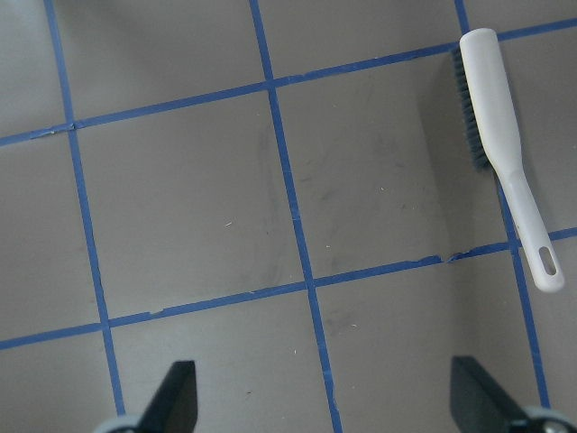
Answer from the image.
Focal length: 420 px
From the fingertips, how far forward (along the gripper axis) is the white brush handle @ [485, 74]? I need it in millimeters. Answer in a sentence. The fingertips would come level with the white brush handle @ [485, 74] after a forward move of 293 mm.
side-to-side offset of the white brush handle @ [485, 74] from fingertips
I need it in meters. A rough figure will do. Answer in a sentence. Measured sideways from the fingers, the position of the white brush handle @ [485, 74] is 0.19 m to the right.
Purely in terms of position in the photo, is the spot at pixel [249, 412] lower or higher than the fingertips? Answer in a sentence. In the photo, the spot at pixel [249, 412] appears lower than the fingertips.
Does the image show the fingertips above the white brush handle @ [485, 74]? No.
